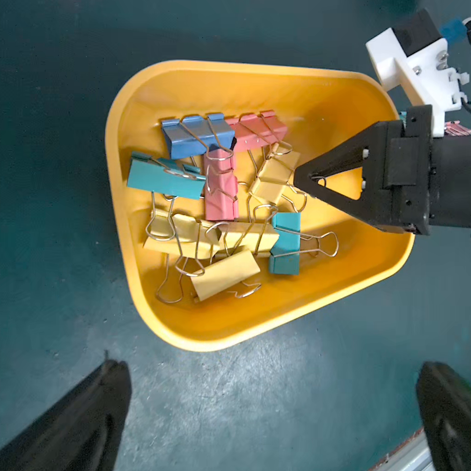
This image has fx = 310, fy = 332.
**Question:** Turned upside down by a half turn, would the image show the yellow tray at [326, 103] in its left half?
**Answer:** yes

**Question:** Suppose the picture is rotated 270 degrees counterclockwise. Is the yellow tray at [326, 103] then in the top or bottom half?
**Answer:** bottom

